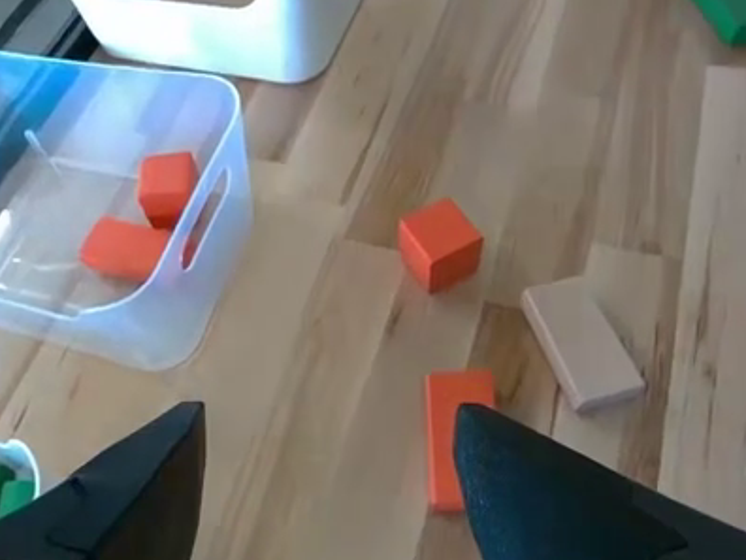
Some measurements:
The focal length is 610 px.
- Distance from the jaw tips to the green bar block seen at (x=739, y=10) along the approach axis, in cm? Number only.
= 30.0
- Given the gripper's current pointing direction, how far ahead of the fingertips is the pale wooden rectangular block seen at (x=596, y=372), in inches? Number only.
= 5.9
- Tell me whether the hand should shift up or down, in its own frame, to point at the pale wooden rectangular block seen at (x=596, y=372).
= down
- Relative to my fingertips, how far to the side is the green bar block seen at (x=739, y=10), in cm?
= right: 25.5
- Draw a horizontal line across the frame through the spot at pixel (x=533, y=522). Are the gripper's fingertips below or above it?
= above
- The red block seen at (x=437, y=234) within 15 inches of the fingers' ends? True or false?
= true
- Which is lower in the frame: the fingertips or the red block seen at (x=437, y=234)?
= the fingertips
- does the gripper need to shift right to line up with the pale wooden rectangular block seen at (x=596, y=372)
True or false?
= true
